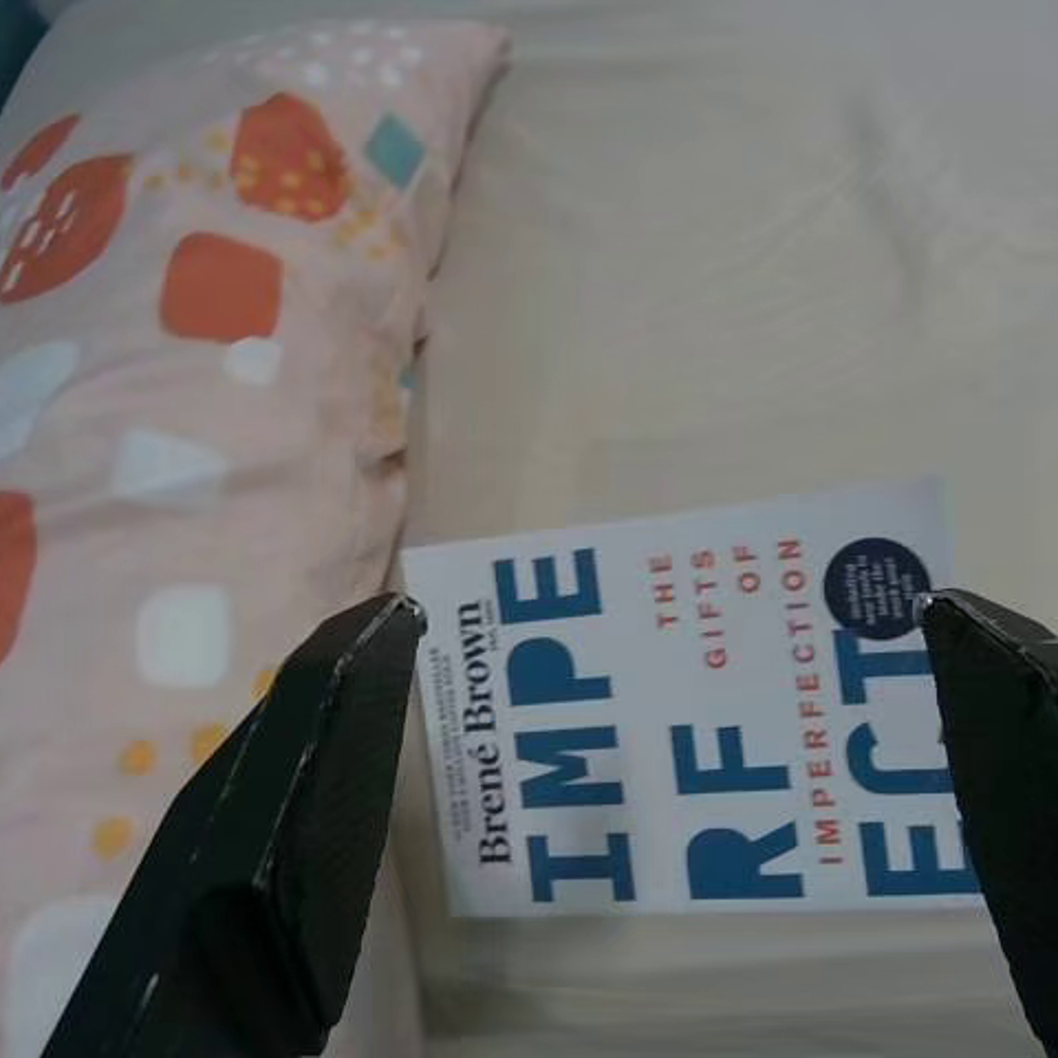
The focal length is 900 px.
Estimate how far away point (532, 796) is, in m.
0.341
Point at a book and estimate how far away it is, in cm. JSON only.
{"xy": [691, 706], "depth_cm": 32.5}
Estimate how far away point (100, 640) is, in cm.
31.8
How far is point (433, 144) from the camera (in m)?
0.492
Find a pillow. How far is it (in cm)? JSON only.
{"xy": [142, 441], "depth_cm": 34.8}
